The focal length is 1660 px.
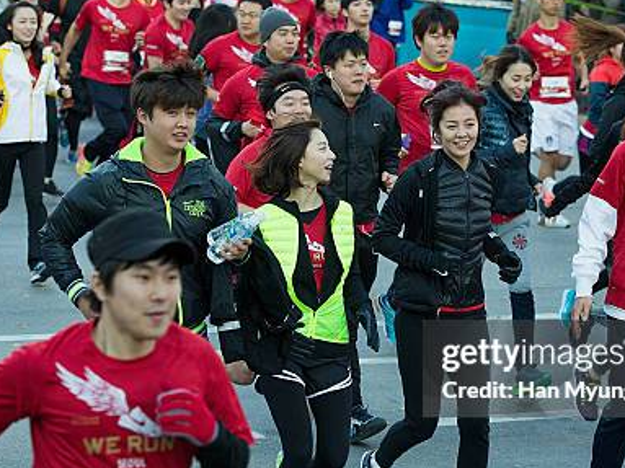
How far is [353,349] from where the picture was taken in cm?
698

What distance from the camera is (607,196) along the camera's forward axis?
6.89 metres

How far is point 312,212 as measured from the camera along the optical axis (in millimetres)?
6588

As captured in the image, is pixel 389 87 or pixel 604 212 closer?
pixel 604 212

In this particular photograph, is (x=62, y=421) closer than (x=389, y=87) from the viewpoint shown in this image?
Yes

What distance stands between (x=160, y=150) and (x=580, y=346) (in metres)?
3.75

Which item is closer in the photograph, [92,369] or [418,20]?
[92,369]

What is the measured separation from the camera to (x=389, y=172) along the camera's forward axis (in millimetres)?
8900

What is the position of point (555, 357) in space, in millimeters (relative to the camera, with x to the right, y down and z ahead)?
(1441, 735, 9825)

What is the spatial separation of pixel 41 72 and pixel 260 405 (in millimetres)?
4492

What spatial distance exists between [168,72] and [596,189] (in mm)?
1880

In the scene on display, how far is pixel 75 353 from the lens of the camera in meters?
4.20

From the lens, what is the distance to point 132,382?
165 inches

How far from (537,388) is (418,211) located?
8.75 ft

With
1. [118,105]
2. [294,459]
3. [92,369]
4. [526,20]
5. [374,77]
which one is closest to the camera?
[92,369]

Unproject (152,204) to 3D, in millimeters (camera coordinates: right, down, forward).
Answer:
(-612, -112, 6377)

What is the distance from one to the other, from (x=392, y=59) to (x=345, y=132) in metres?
4.28

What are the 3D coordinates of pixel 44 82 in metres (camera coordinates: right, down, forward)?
(-2.00, -1.13, 12.46)

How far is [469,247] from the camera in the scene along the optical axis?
6.98 meters

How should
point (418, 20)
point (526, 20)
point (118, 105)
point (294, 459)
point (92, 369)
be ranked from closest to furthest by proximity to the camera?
point (92, 369) → point (294, 459) → point (418, 20) → point (118, 105) → point (526, 20)

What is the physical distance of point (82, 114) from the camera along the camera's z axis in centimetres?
1758

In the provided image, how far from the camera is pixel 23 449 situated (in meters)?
8.07

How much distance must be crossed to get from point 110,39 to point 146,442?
11575 millimetres
